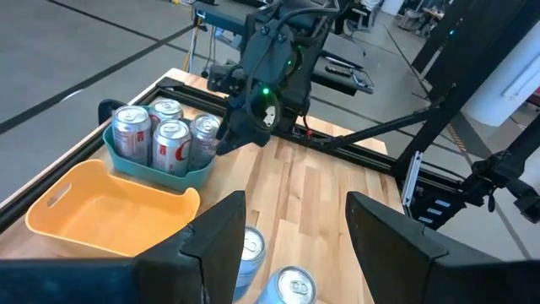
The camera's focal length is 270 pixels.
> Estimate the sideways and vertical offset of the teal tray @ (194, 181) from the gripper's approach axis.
6.3 inches left; 6.6 inches down
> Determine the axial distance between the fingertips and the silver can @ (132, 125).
14.3 inches
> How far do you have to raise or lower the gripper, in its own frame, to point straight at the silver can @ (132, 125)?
2.3 inches down
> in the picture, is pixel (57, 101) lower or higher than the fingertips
higher
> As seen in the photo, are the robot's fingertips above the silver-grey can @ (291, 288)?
yes
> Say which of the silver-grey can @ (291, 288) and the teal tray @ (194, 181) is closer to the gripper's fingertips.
the silver-grey can
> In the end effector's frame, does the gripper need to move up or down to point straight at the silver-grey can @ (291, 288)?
down
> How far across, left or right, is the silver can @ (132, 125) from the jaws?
10.0 inches left
